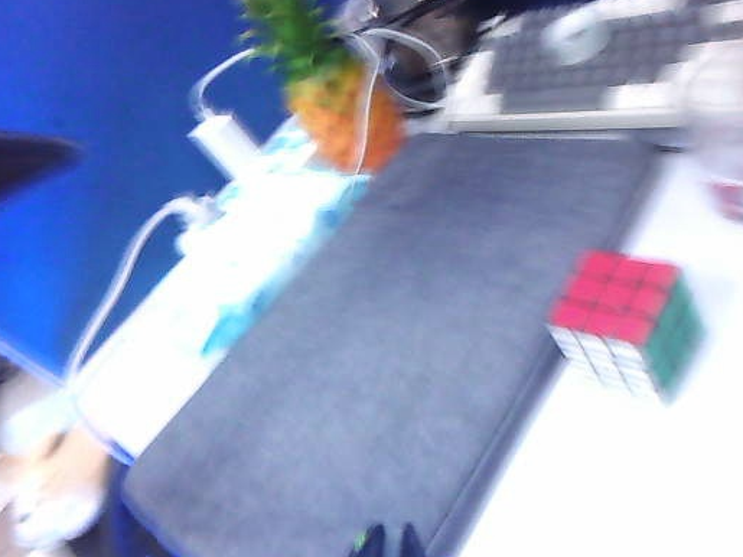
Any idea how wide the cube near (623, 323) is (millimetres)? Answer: Maybe 82mm.
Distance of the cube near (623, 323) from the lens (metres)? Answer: That's 0.345m.
